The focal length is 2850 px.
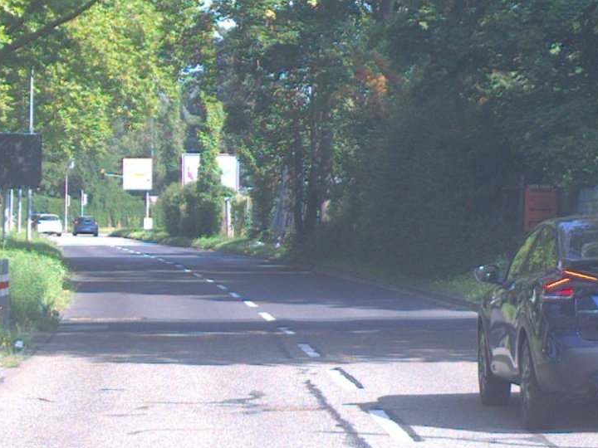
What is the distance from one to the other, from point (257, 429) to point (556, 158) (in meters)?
31.2

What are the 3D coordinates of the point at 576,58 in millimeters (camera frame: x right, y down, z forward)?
(4982, -2956, 51072)

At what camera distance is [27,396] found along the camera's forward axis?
24622 mm

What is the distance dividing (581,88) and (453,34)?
266cm

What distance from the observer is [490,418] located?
21810mm

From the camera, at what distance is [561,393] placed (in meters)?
19.8

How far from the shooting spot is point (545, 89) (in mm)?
54733

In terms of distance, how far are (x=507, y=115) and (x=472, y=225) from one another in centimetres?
259

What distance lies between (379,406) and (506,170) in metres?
32.9

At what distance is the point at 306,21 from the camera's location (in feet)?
242

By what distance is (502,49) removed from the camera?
5286cm

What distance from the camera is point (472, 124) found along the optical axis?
57.4 m

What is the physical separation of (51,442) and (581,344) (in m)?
3.70

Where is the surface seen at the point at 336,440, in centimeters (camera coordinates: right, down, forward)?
(26, 150, 1974)

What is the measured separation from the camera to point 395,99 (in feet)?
220

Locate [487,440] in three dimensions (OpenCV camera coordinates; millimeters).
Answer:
(1303, 1487, 19606)

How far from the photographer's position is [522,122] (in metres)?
54.7
